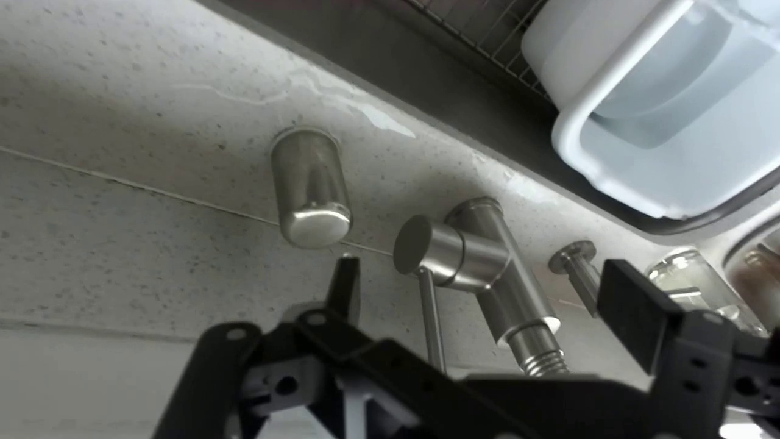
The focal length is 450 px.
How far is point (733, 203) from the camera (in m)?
0.529
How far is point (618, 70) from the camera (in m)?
0.360
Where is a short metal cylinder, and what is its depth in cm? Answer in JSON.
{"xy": [312, 192], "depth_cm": 25.1}
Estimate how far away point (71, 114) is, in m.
0.240
